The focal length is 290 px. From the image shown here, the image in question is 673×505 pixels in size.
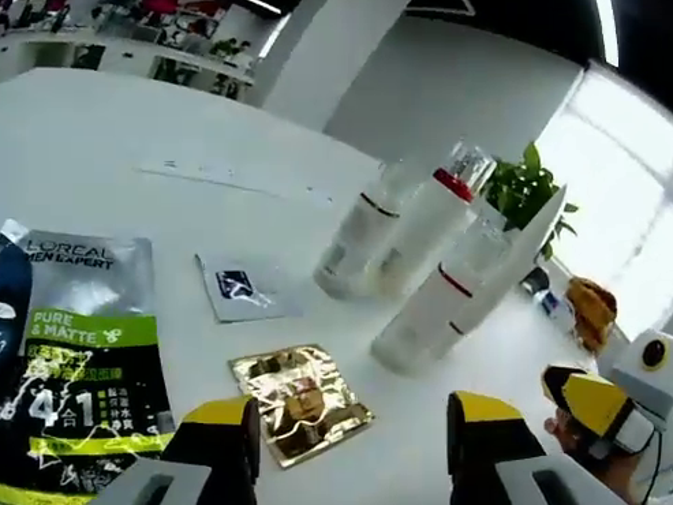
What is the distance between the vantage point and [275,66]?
222.0cm

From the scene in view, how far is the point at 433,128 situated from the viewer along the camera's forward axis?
2.502 m

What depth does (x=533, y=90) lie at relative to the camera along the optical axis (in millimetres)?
1778

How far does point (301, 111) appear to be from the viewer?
2461mm

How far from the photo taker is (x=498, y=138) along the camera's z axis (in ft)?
6.694

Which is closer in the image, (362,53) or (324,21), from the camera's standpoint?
(324,21)

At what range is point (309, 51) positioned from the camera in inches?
82.42

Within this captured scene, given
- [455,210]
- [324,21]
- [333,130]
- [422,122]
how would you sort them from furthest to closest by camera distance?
[333,130]
[422,122]
[324,21]
[455,210]

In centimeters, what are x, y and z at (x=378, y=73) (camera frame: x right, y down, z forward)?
(49.4, -220.1, 301.5)

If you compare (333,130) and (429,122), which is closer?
(429,122)

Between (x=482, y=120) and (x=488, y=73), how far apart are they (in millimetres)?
561

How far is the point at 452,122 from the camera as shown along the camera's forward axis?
2.359m

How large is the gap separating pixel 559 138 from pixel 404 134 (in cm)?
153.5

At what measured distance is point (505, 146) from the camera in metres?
2.003

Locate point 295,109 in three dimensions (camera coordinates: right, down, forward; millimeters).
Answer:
(-387, -1324, 2433)

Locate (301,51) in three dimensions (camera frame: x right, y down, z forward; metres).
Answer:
(-0.325, -1.761, 2.065)

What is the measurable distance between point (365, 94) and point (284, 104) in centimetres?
128.3

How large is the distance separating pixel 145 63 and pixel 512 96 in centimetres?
291.4

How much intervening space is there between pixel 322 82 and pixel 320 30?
20.65 inches

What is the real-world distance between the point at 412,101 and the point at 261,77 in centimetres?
156.2

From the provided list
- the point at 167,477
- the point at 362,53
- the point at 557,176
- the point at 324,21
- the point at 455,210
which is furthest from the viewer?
the point at 362,53

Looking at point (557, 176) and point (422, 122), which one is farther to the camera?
point (422, 122)

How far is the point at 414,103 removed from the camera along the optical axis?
8.733 ft
